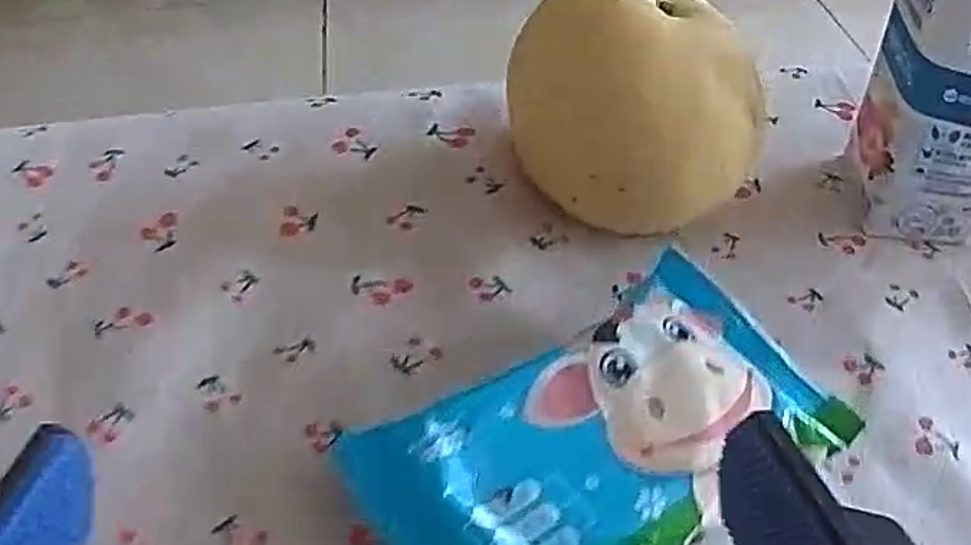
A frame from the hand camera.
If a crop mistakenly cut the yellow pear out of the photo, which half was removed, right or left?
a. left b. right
b
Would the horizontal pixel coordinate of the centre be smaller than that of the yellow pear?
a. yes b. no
a
